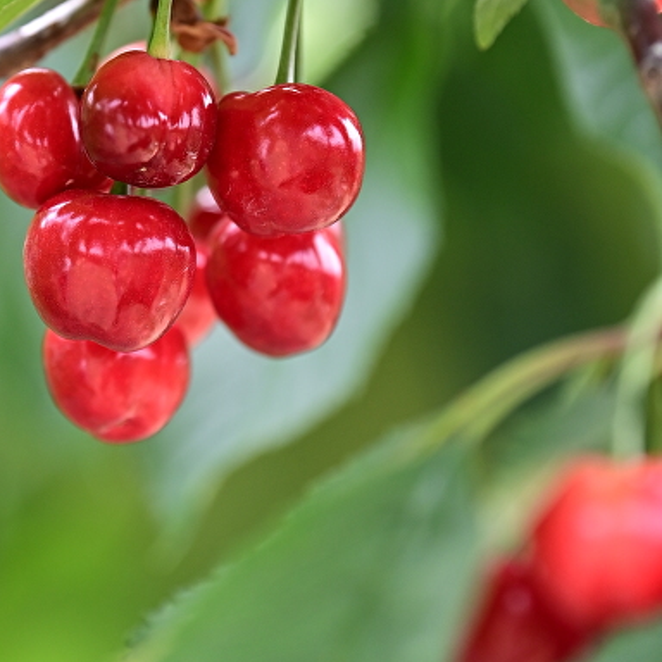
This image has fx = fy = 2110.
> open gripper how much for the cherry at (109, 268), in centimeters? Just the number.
2.3
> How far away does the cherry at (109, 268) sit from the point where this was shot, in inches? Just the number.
10.9
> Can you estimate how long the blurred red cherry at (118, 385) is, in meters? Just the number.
0.020
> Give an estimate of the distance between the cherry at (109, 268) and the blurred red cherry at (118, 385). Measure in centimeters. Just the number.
3.3
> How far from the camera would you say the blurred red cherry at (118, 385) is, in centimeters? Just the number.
30.5
